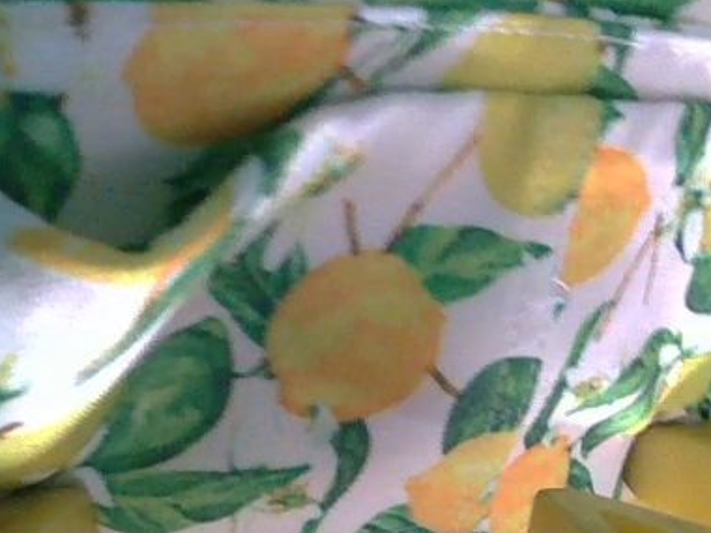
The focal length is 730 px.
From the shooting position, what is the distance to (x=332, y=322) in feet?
0.310

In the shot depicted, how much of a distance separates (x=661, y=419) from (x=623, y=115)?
0.069m

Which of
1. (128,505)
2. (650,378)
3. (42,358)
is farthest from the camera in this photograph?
(650,378)

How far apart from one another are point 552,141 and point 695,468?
8.0 cm

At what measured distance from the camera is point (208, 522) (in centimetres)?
9.6

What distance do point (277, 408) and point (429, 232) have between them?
0.030 meters

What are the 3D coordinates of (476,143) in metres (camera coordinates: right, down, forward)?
(0.015, -0.015, 0.092)

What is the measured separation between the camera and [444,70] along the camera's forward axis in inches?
3.47

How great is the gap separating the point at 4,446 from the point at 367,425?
0.159 ft

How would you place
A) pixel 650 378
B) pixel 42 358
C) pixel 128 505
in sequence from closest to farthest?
1. pixel 42 358
2. pixel 128 505
3. pixel 650 378

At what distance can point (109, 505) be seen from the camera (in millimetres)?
89

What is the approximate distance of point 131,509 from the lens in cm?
9.1

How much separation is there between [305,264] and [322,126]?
18mm

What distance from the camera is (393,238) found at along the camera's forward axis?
9.4 cm

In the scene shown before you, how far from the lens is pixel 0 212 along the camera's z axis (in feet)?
0.211

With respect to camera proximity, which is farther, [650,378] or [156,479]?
[650,378]

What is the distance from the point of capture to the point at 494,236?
98mm

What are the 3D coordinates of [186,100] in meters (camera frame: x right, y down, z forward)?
(-0.018, -0.018, 0.076)

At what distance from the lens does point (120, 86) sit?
0.072 meters

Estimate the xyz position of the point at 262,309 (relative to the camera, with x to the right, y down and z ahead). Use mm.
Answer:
(-12, 5, 90)

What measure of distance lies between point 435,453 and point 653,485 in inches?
2.37

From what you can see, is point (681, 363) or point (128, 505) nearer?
point (128, 505)

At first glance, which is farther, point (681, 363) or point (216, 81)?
point (681, 363)
